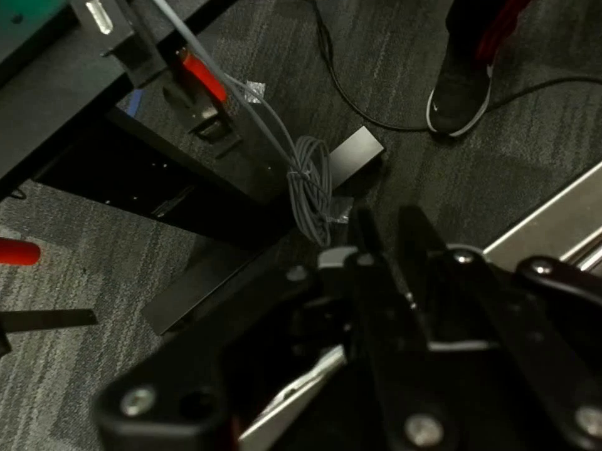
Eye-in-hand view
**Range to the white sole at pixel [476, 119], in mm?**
Approx. 941 mm.

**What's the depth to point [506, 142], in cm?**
Approx. 94.3 cm.

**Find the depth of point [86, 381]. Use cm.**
Approx. 117.3 cm.

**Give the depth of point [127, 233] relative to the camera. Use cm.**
Approx. 119.8 cm.

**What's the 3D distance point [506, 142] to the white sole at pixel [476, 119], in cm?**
Approx. 8.1 cm.

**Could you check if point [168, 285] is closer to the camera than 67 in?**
Yes.

